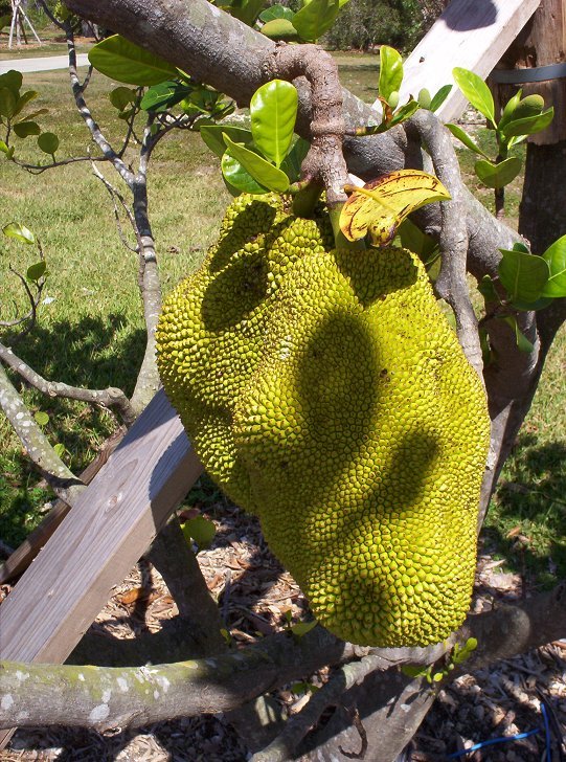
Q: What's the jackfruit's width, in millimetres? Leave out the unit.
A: 280
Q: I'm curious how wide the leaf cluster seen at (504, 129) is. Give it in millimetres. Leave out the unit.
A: 114
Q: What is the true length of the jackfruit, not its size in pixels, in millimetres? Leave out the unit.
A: 484
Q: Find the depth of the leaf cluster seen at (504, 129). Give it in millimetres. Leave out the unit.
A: 1212
